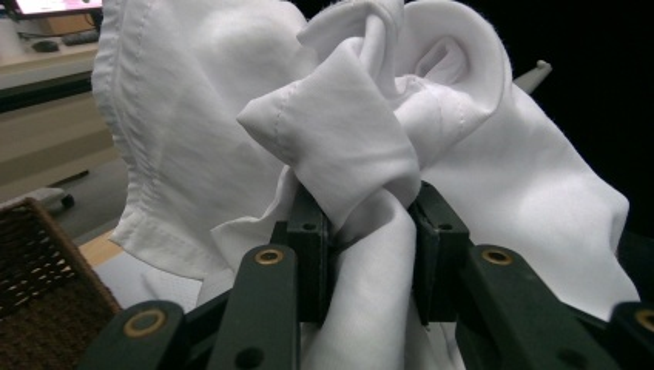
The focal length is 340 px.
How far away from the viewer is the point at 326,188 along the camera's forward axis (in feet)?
0.278

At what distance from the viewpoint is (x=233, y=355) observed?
0.154 ft

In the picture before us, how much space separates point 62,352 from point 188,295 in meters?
0.123

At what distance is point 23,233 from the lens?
0.363 meters

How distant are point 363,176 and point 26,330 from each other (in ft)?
1.466

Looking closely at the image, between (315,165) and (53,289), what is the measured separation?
1.517 ft

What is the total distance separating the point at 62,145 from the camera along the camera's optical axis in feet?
4.033

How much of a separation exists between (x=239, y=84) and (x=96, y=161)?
1.486 metres

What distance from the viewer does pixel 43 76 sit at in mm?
1140

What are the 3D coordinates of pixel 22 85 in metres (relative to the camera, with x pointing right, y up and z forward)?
(-1.014, 0.330, 1.109)

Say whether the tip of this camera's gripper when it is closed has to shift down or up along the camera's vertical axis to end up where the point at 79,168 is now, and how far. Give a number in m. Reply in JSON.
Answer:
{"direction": "up", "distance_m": 0.067}

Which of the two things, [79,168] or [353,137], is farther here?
[79,168]

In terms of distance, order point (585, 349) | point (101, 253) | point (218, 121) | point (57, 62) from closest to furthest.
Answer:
point (585, 349) < point (218, 121) < point (101, 253) < point (57, 62)

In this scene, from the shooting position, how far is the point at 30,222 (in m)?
0.364

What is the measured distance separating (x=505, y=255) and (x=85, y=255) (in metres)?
0.534

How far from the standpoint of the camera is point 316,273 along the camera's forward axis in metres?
0.077

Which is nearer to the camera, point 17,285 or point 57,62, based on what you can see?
point 17,285

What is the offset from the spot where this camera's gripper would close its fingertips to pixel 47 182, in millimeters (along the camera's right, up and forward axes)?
(-1044, 13, 1114)

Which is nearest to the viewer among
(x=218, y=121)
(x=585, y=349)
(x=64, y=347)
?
(x=585, y=349)

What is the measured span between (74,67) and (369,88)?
4.920 ft

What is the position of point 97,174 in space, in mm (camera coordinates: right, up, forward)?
(-1267, 52, 1843)

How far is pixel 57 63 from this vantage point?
45.74 inches

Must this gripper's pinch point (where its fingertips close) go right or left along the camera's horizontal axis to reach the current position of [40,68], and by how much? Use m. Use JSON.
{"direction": "left", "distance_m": 0.982}

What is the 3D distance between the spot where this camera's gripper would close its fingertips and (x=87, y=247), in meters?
0.500

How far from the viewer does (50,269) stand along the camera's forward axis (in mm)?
388

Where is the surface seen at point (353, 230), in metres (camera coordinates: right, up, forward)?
(0.007, -0.012, 0.088)

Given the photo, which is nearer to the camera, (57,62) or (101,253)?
(101,253)
